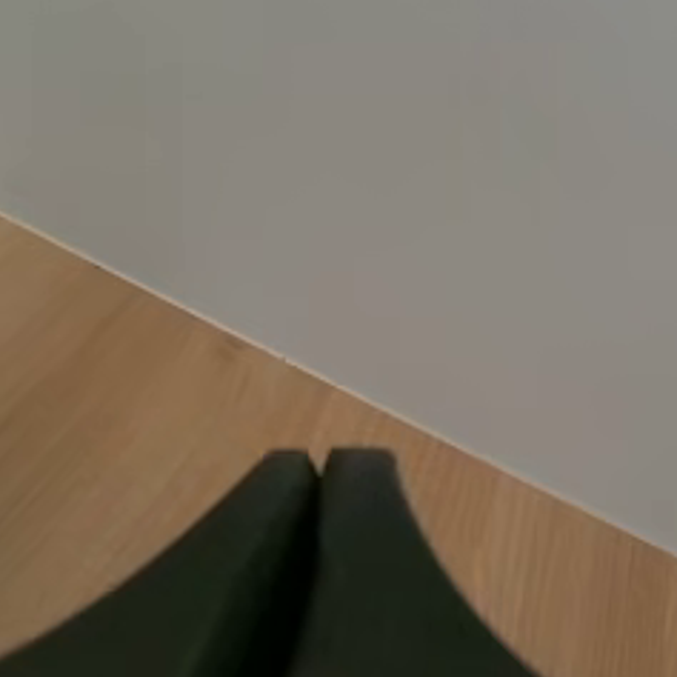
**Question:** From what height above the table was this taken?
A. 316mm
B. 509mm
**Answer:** A.

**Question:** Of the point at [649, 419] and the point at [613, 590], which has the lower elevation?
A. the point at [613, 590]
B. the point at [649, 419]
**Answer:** A.

